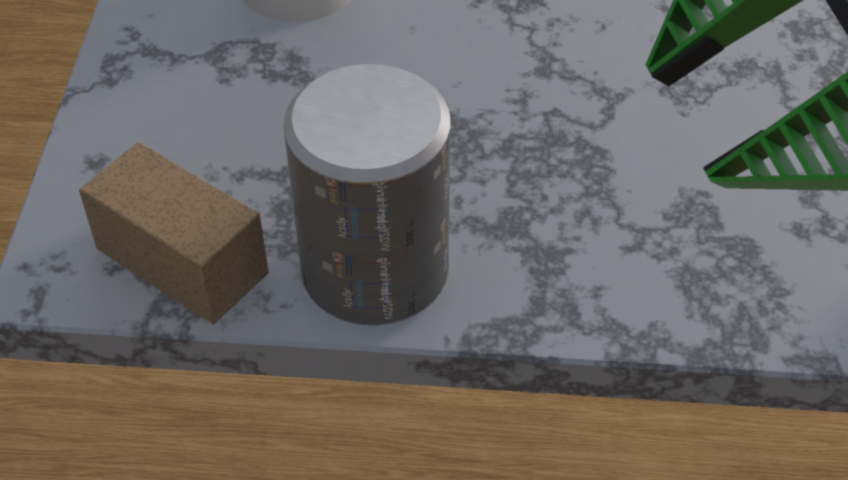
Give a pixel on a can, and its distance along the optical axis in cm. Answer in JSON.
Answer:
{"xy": [370, 191], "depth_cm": 57.7}

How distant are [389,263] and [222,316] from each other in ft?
0.318

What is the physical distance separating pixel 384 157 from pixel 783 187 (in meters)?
0.248

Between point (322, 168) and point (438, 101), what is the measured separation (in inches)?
2.48

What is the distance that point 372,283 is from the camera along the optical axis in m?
0.625

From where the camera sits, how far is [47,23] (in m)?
2.190

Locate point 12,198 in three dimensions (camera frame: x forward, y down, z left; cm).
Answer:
(194.2, -6.0, 59.5)

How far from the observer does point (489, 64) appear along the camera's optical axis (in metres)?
0.776

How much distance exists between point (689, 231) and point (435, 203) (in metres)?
0.158

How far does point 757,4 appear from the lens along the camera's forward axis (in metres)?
0.358

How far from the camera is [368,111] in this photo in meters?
0.594

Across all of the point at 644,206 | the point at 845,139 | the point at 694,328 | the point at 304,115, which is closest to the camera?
the point at 845,139

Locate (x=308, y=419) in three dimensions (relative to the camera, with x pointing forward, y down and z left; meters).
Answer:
(1.694, 0.226, 0.146)

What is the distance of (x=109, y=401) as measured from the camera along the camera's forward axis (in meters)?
1.714

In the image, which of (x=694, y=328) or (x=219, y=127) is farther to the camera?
(x=219, y=127)

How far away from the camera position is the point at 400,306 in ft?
2.108

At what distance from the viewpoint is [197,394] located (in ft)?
5.643

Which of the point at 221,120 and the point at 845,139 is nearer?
the point at 845,139
